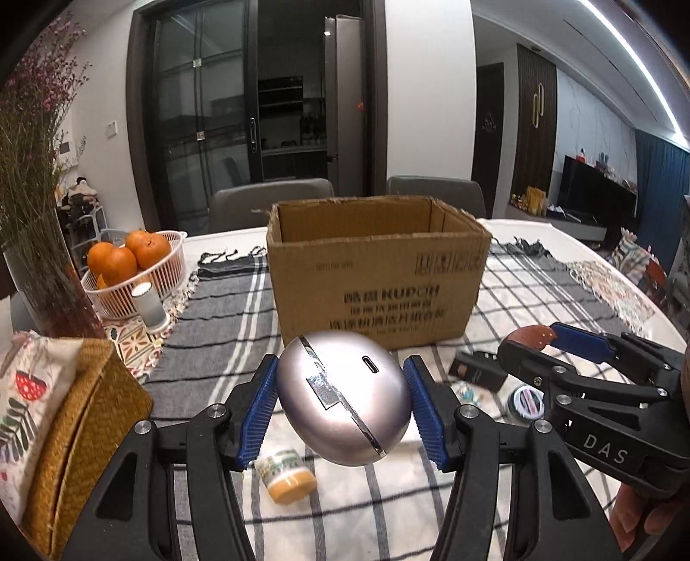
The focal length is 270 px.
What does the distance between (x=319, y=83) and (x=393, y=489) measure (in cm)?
377.0

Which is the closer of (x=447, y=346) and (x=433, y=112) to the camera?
(x=447, y=346)

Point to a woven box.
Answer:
(82, 427)

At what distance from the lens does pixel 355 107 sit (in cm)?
137.5

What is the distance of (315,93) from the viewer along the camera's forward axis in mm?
2702

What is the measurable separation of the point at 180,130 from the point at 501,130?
3.13 metres

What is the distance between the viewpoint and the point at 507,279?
1.489 ft

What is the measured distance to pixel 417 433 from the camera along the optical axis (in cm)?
20.7

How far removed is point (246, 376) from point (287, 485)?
0.16 metres

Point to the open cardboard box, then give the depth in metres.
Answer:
(375,276), 0.244 metres

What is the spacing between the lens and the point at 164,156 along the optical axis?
124.4cm

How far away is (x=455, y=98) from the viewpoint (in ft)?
3.85

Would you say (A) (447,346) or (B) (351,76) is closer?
(A) (447,346)

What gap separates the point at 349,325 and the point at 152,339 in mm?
310

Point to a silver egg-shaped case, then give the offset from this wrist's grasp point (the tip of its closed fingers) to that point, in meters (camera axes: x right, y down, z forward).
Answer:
[343,399], offset (0.001, 0.004, -0.040)

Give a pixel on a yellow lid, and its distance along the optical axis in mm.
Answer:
[293, 488], 156 mm

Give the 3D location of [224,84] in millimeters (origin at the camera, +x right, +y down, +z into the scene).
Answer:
(-683, -1215, 1070)

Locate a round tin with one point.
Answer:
[526,399]

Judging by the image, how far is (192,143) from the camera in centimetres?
124.6

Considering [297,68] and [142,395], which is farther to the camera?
[297,68]

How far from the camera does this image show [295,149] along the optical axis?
2.98 meters

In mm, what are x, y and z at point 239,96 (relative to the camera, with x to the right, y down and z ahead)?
(-591, -1139, 1134)
